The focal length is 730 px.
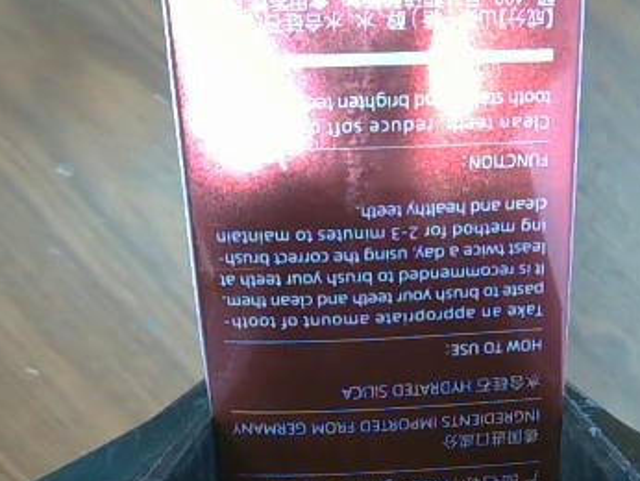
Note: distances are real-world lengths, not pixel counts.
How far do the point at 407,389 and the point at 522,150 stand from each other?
38 mm

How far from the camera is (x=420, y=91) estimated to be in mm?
97

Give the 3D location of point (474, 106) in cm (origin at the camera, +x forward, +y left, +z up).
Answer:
(9.7, -2.1, 1.8)

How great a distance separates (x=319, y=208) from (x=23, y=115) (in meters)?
0.222

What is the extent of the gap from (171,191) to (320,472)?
0.182 m

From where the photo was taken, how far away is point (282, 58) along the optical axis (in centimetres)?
9.8

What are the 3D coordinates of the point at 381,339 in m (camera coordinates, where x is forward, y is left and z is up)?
(0.105, -0.009, -0.014)

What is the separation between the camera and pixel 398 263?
10.2 cm

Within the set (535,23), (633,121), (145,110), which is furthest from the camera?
(145,110)

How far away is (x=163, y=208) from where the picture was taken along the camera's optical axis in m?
0.277

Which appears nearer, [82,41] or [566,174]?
[566,174]

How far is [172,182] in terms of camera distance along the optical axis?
0.276 m

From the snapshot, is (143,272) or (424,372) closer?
(424,372)

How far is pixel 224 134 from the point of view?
101mm

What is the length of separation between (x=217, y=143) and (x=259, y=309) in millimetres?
24

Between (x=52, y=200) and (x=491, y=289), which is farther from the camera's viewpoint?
(x=52, y=200)

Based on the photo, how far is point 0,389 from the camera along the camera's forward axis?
29.6 cm

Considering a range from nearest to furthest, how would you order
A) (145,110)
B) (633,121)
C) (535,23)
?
(535,23) < (633,121) < (145,110)

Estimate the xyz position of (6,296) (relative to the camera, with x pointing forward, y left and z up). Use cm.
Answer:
(29.4, 12.1, -2.2)

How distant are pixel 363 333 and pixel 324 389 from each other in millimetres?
11

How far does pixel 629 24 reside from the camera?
23.5 cm

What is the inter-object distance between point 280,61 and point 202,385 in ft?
0.192

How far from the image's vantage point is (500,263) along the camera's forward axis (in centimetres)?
10.1
